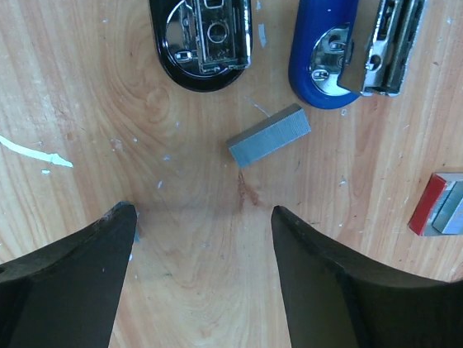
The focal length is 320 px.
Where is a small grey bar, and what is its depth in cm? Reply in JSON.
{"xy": [287, 125], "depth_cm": 14.1}
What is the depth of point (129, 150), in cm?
14.2
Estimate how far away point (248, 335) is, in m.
0.222
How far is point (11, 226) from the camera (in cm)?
15.0
